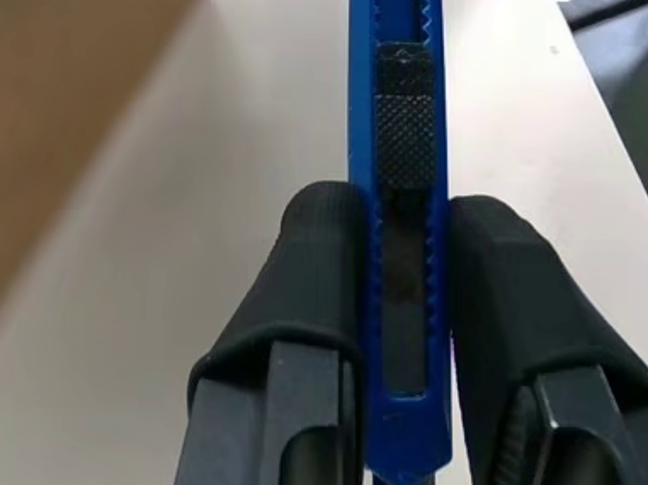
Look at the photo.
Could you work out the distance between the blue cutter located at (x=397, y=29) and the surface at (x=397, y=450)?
Just about 6.4 cm.
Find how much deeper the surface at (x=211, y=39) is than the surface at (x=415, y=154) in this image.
The gap is 10.0 cm.
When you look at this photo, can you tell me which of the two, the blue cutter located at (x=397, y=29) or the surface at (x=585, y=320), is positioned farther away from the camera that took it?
The blue cutter located at (x=397, y=29), I'd say.
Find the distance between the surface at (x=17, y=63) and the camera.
The surface at (x=17, y=63) sits about 15.5 cm away.
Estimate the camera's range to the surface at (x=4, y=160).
The surface at (x=4, y=160) sits about 16.5 cm away.
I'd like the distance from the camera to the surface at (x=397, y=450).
The depth is 8.8 cm.
